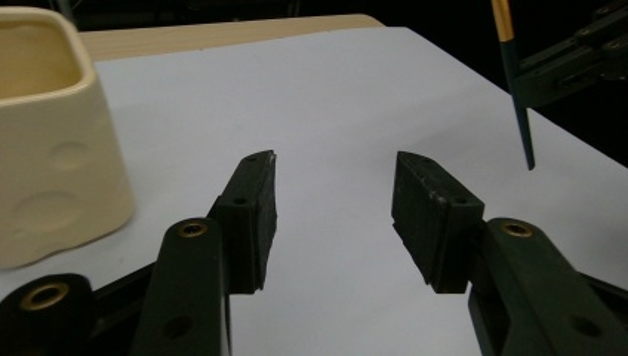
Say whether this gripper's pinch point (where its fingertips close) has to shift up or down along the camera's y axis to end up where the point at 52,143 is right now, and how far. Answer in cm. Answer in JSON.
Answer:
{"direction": "up", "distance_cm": 2.2}

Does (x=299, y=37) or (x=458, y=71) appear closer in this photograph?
(x=299, y=37)

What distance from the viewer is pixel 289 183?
10.63 inches

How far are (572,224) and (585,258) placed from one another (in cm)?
4.1

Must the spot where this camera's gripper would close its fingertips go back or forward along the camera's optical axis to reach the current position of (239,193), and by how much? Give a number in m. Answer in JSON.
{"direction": "back", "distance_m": 0.032}

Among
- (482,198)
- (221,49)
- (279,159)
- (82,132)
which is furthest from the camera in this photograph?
(221,49)

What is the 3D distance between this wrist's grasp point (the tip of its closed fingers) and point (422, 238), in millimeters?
33

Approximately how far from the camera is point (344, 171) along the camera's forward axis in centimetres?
29.6

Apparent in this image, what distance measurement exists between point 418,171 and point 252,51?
36.1cm

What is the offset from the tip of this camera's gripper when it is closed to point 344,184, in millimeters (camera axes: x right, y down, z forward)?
(18, 0, 172)

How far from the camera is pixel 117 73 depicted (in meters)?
0.312

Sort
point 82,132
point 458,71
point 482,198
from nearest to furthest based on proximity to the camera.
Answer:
point 82,132 < point 482,198 < point 458,71

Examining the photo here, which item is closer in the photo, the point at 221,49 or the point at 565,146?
the point at 221,49

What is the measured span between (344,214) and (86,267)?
0.581ft

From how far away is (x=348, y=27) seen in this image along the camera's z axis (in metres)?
0.575

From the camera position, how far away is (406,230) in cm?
9.7

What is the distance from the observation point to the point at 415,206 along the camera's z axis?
91 millimetres

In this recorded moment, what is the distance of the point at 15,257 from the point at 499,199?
38.2cm

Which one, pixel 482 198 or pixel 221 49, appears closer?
pixel 482 198

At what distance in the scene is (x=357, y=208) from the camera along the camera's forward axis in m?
0.270

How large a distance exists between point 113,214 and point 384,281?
18.4cm

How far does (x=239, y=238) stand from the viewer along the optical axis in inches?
3.08

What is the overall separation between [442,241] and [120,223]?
0.198 m

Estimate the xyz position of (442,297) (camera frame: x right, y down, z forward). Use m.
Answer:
(0.094, 0.087, 0.232)

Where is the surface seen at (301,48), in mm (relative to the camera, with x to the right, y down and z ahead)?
(-15, -176, 437)

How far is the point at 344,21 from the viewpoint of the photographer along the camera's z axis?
23.27 inches

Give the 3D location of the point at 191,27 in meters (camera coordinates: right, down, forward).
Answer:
(-0.169, -0.211, 0.449)
